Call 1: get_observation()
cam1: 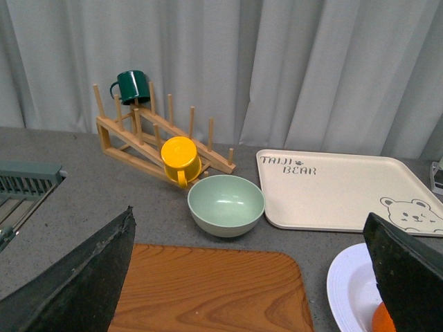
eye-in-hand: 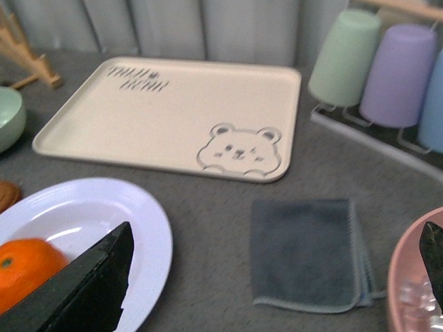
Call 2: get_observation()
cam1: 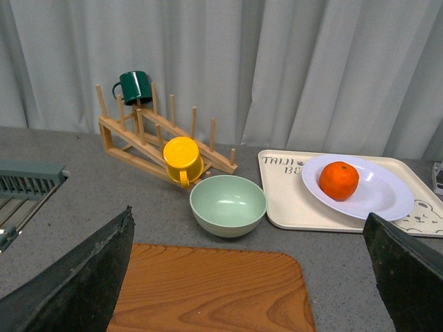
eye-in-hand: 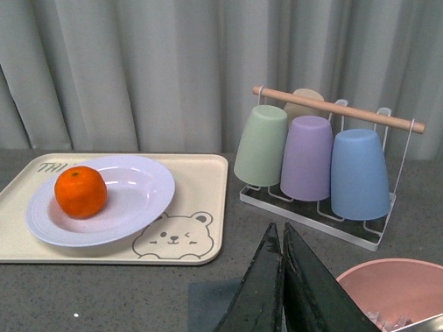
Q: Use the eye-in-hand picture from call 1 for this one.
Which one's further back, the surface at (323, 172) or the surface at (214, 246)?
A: the surface at (323, 172)
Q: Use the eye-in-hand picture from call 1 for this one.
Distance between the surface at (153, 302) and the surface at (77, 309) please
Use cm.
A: about 26.6 centimetres
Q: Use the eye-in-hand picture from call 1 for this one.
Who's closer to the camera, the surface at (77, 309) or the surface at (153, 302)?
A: the surface at (77, 309)
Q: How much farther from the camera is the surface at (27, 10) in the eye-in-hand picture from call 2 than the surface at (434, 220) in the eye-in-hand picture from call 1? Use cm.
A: 31.9 centimetres
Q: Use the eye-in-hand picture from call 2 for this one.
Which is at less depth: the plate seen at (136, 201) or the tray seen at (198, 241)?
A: the tray
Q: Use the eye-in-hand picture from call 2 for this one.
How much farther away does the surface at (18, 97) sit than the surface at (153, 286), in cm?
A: about 22.7 centimetres
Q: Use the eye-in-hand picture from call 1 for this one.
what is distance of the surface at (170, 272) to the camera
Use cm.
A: about 37.9 centimetres
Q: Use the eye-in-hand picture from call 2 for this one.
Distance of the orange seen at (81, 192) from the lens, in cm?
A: about 52.8 centimetres
